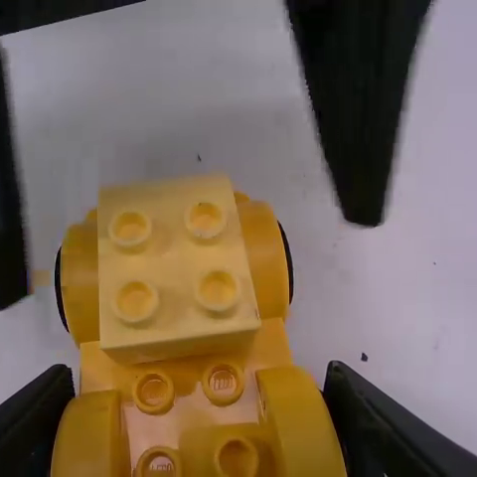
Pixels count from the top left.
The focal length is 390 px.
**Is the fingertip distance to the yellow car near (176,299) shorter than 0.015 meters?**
No

